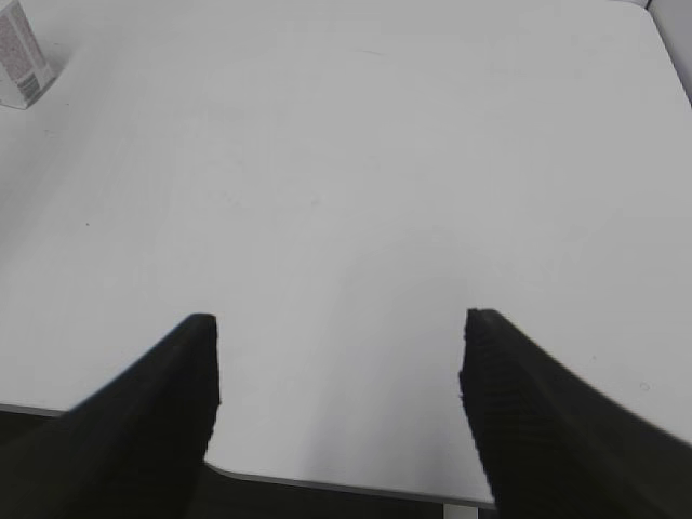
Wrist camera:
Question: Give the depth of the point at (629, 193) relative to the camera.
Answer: 47.0cm

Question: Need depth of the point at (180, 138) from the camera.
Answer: 49.0cm

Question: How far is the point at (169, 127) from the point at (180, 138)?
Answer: 2.0cm

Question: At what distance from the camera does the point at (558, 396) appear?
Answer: 8.3cm

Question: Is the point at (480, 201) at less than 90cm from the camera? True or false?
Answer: true

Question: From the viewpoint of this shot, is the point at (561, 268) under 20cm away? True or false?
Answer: false

